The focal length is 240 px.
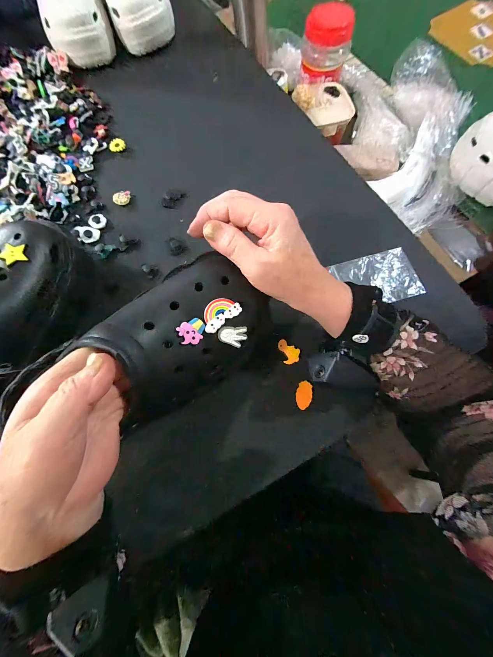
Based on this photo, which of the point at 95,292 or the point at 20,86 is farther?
the point at 20,86

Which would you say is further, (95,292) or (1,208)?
(1,208)

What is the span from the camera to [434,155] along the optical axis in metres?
0.499

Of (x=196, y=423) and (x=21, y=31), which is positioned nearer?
(x=196, y=423)

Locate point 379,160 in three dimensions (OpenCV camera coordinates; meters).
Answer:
(0.265, -0.335, 0.472)

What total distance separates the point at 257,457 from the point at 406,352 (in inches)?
7.28

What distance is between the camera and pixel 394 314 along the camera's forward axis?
22.0cm

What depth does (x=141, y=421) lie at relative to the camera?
8.56 inches

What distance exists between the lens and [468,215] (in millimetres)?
467

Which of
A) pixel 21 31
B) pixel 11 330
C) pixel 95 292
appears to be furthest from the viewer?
pixel 21 31

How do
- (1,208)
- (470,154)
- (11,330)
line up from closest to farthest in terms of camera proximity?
(11,330) → (1,208) → (470,154)

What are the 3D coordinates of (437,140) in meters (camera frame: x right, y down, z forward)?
(0.403, -0.397, 0.500)

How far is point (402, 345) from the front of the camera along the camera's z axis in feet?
0.714

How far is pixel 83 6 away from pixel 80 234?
40.6 cm

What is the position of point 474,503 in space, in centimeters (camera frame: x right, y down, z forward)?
(16.3, 12.5, 16.9)

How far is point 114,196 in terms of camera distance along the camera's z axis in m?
0.352

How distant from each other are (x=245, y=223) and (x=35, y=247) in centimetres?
23.3

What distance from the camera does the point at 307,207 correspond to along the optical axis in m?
0.419

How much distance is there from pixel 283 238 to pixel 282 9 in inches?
43.97

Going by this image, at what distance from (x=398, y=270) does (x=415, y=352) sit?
14.8 cm

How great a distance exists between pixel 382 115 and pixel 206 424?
67.7 cm

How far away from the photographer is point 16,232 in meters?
0.251

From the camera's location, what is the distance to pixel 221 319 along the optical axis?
20.6 centimetres
